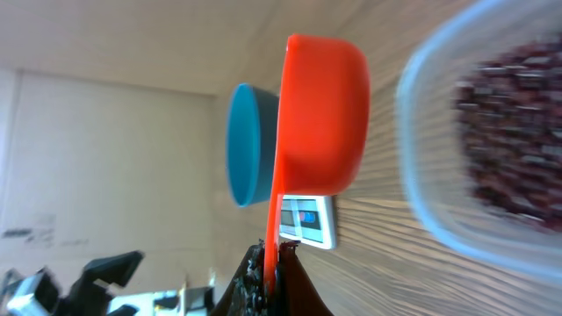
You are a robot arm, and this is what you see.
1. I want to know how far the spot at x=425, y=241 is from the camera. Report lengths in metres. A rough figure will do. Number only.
0.24
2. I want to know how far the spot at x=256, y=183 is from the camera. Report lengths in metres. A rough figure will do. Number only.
0.33
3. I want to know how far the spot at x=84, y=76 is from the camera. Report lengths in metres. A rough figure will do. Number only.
0.94
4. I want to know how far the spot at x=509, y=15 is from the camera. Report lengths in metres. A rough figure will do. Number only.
0.18
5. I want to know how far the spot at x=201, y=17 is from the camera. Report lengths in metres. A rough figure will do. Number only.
0.61
